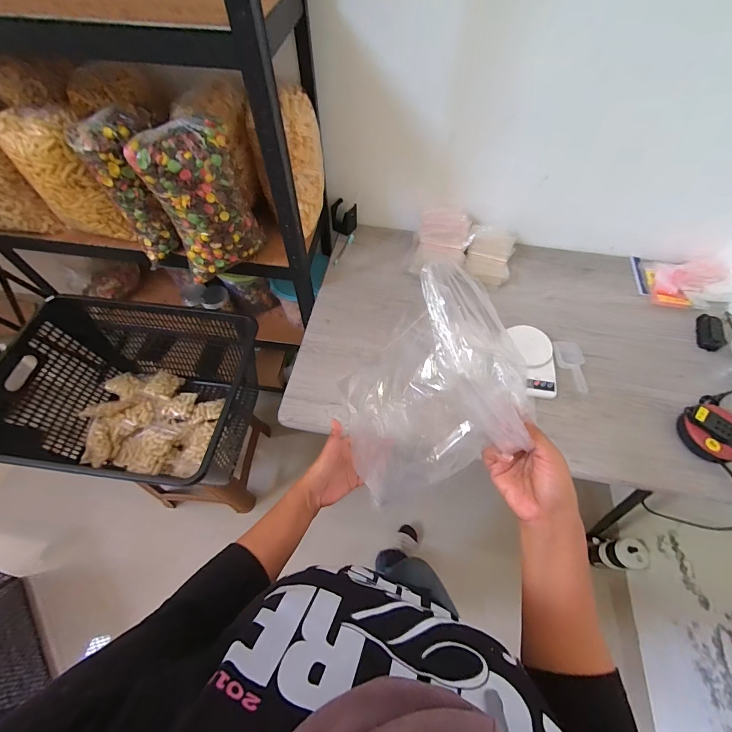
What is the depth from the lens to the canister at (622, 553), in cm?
119.1
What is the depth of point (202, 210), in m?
0.709
